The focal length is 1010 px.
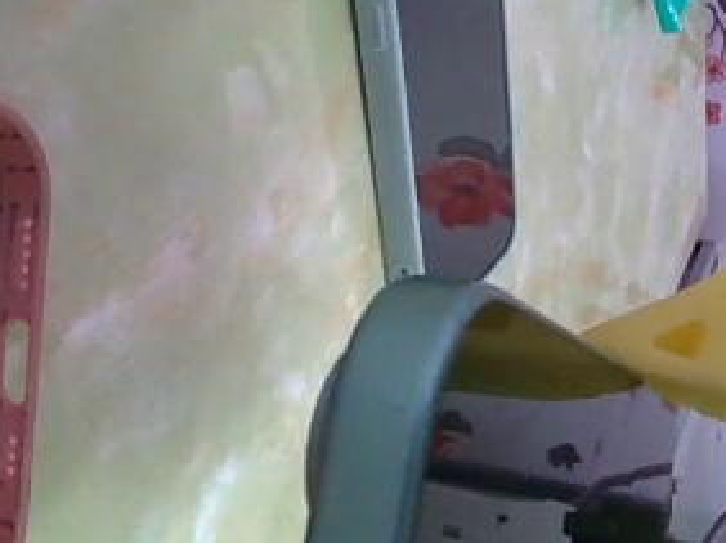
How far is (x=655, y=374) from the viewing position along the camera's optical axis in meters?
0.126

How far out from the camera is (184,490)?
0.197 m

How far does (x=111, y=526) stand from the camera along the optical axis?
179 millimetres

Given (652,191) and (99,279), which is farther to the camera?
(652,191)

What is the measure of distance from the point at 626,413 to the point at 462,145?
13.9 cm

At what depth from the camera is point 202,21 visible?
19.1cm

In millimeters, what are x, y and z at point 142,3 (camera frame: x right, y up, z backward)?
(-38, 47, -176)

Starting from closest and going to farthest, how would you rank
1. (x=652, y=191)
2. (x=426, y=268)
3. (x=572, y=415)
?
(x=572, y=415), (x=426, y=268), (x=652, y=191)

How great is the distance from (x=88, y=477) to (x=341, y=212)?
97 mm

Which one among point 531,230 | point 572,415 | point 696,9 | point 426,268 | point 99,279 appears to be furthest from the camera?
point 696,9

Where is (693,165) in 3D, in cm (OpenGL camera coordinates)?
(21.7, 6.9, -66.4)

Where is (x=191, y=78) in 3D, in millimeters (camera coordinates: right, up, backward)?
(-32, 36, -190)

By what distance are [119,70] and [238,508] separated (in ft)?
0.313

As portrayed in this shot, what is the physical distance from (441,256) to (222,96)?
0.310 ft

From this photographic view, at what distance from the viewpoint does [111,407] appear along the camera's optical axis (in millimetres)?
177

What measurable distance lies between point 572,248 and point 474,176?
5.83 inches

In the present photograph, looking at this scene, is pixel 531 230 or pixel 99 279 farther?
pixel 531 230

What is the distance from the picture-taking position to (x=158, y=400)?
18.8 centimetres

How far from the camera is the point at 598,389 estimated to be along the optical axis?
136 mm

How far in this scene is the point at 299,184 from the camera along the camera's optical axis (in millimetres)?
227

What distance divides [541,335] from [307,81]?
130 mm

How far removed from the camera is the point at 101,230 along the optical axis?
17.1cm

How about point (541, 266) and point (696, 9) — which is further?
point (696, 9)
